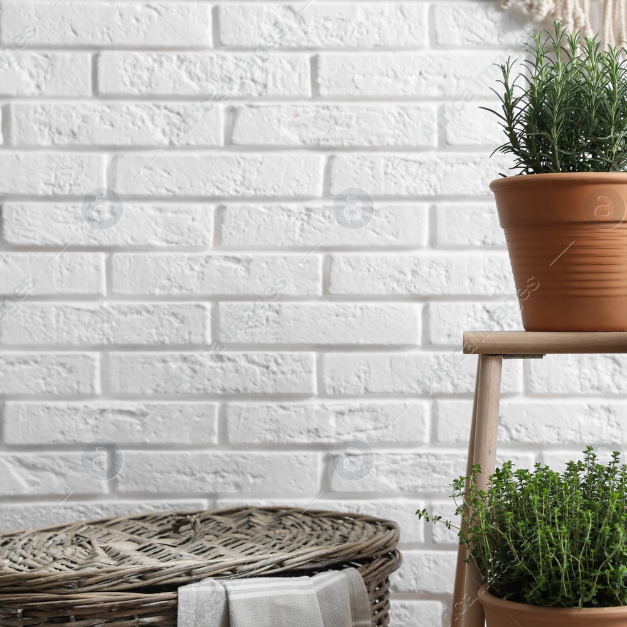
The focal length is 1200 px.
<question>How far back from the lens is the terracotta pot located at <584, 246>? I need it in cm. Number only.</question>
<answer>105.0</answer>
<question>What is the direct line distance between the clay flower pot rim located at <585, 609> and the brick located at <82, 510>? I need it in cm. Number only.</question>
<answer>72.6</answer>
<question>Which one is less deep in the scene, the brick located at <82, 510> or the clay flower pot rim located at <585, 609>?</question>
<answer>clay flower pot rim</answer>
